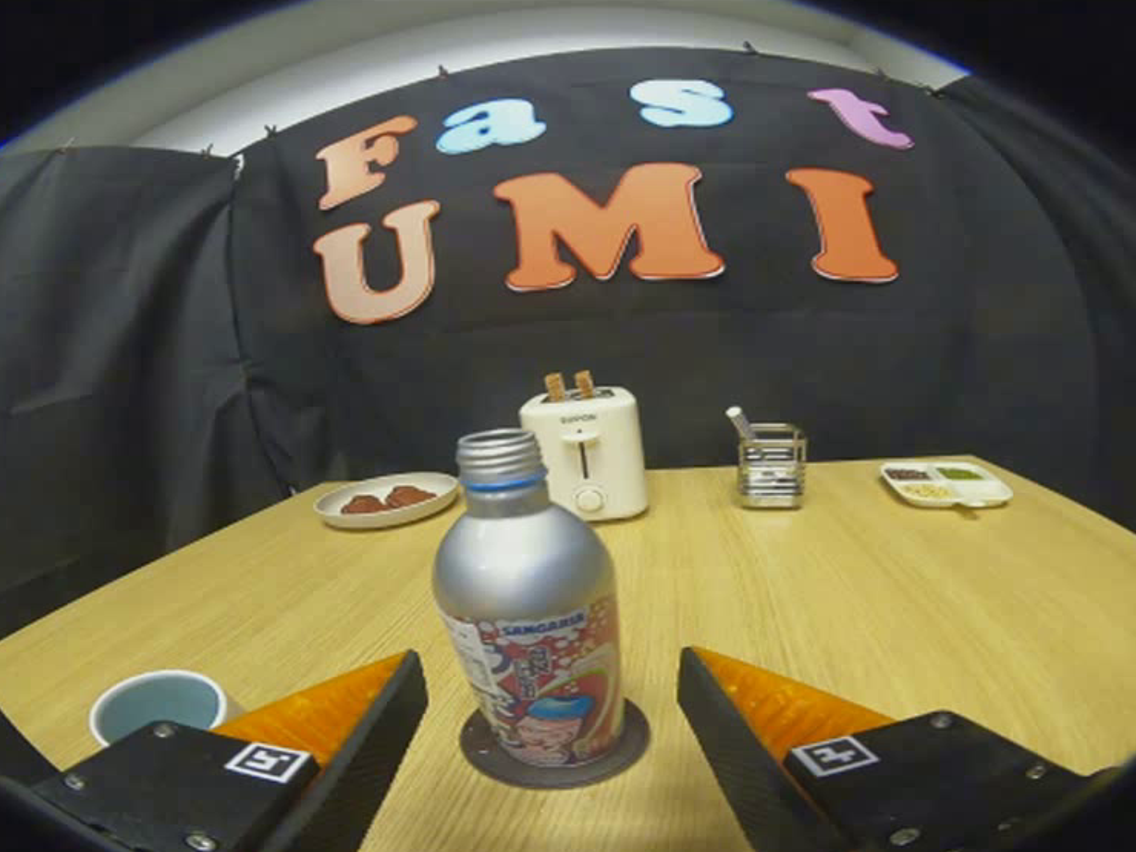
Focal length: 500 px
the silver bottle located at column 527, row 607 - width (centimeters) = 7
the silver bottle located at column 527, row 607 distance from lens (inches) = 7
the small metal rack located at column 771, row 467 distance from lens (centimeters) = 54
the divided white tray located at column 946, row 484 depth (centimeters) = 46
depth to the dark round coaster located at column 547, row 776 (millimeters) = 206
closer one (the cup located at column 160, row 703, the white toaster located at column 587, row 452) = cup
